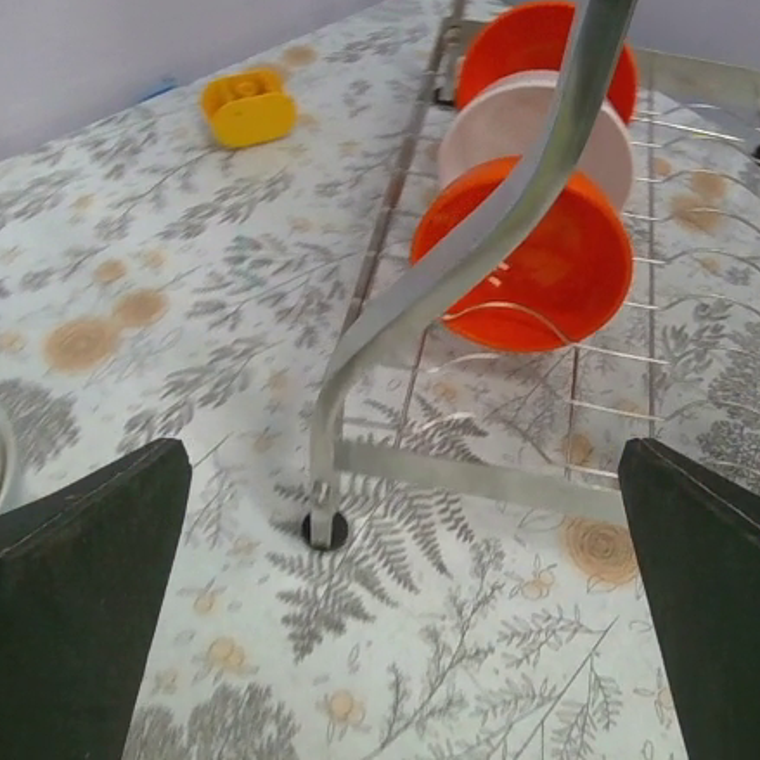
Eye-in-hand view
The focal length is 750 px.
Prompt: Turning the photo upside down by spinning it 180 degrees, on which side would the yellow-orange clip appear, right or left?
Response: right

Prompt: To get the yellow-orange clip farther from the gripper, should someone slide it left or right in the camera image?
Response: left

